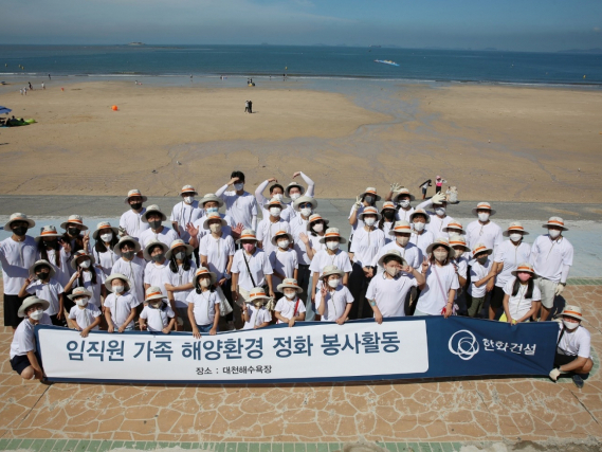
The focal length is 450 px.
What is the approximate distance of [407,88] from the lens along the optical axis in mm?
55407

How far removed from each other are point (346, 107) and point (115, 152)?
2118 cm

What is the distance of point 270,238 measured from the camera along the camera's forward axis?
23.4 ft

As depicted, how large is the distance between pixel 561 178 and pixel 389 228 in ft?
51.3

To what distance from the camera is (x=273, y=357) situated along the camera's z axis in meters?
5.62

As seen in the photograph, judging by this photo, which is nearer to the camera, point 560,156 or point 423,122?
point 560,156

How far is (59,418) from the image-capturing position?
520cm

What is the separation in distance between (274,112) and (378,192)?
19.1 metres

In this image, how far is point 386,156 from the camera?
73.0ft

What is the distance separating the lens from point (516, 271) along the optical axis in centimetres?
614

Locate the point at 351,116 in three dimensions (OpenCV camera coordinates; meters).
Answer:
(3.69, -7.95, 32.62)

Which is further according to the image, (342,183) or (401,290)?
(342,183)

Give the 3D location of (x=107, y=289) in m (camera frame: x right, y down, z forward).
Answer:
(-2.75, 0.90, 6.27)

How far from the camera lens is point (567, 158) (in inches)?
902

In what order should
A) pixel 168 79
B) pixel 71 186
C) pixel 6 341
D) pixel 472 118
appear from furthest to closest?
1. pixel 168 79
2. pixel 472 118
3. pixel 71 186
4. pixel 6 341

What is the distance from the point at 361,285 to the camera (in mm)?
6961

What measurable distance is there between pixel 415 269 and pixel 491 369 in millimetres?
1621

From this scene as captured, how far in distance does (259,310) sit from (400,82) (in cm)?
6600

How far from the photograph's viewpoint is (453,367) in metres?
5.85

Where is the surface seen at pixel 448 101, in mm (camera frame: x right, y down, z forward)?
(14232, -12096, 43553)

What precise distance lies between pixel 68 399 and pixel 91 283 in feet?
4.95

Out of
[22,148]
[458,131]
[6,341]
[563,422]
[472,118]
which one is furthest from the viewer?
[472,118]
